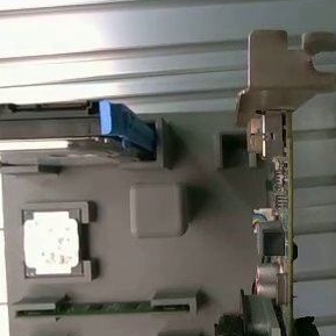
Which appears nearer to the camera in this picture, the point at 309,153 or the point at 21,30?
the point at 309,153

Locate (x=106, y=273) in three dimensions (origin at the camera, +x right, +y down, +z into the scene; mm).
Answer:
(-50, 89, 390)

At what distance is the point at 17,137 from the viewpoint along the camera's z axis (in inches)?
9.75

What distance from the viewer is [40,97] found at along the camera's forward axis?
16.26 inches

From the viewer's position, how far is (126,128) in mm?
251

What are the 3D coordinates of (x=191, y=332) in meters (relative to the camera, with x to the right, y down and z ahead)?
(0.020, 0.138, 0.377)

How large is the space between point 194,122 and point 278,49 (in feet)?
0.839

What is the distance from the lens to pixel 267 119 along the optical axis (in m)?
0.147

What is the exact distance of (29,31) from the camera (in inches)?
16.42

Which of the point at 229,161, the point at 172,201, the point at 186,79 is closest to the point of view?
the point at 172,201

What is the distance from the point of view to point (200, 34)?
393 mm

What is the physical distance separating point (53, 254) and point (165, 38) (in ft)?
0.657

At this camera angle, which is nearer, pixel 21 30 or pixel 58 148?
pixel 58 148

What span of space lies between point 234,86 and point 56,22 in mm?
160

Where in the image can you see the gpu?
(283, 204)

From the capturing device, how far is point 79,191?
395mm

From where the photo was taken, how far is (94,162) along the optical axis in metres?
0.353

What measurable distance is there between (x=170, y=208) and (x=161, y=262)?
15.3 cm
